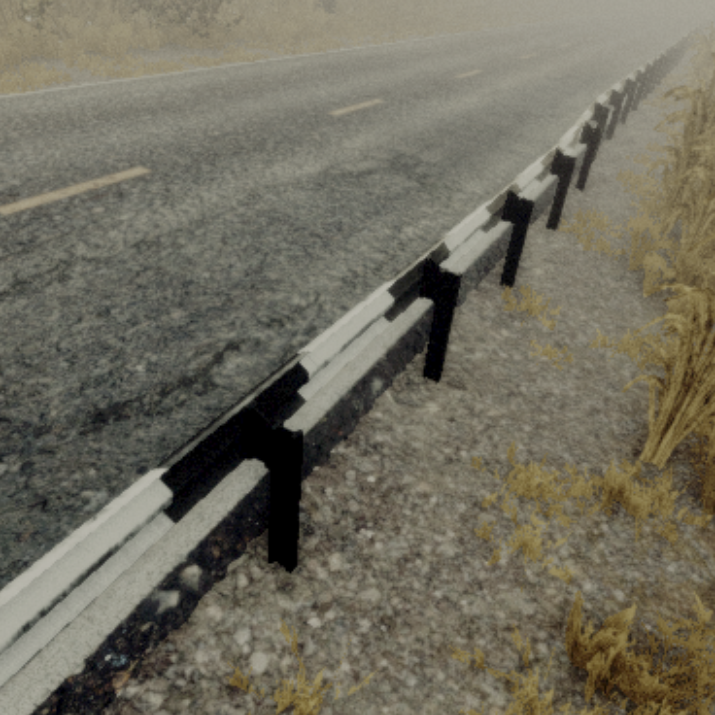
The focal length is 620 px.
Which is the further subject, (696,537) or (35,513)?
(696,537)

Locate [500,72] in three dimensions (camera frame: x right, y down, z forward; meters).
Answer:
(3.79, -7.40, 16.16)

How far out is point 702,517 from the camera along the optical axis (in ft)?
12.1

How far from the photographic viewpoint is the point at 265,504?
349cm

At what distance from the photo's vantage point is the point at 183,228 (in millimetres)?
6022

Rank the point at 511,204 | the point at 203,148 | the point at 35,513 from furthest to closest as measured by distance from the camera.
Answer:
the point at 203,148 > the point at 511,204 > the point at 35,513

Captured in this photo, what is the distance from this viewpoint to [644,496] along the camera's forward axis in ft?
12.2

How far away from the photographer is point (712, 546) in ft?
11.7

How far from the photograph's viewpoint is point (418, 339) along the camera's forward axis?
5114mm

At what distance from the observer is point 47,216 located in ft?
19.3

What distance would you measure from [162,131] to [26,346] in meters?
5.12

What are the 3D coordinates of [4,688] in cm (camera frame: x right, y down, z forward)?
(-136, 129, 252)

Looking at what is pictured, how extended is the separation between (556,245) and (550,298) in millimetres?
1661

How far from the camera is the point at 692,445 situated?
14.1 feet

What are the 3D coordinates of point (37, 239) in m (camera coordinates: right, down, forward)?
(-2.63, -0.97, 5.50)

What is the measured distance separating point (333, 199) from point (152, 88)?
5255 mm

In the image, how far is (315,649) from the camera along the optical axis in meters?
2.89

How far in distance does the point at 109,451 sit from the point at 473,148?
794cm

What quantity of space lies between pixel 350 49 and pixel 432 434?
50.8 feet

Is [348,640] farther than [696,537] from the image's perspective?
No

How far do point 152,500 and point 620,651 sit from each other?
216 cm

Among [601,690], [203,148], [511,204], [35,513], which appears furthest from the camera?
[203,148]

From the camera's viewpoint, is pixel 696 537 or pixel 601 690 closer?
pixel 601 690
